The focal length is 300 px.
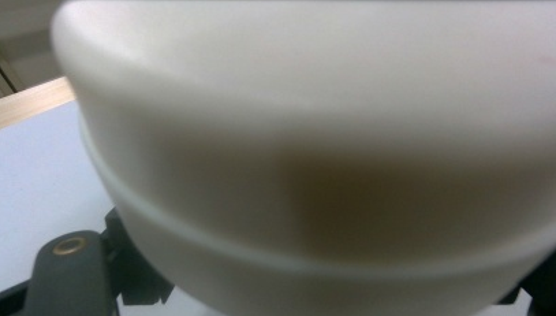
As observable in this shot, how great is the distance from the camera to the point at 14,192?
6.43 inches

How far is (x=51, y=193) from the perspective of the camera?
162 millimetres

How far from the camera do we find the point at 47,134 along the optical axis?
7.92 inches

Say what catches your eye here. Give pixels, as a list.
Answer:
- lid (316, 129)

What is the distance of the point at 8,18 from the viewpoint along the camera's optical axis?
978 mm

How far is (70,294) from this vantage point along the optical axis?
0.048m

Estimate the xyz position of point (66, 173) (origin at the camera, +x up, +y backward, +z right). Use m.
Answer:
(-0.009, -0.174, -0.126)

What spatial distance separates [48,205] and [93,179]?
0.080ft

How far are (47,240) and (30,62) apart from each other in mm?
1282

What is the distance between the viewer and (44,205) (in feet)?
0.512

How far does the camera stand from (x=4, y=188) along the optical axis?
6.52 inches

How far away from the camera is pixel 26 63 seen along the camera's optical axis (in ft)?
3.477

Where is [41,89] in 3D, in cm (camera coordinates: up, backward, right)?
(6.8, -29.0, -23.5)

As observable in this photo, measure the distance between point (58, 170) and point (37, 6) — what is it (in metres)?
1.230

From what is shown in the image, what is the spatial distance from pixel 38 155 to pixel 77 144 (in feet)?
0.073

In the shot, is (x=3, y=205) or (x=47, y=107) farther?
(x=47, y=107)

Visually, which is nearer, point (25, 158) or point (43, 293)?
point (43, 293)
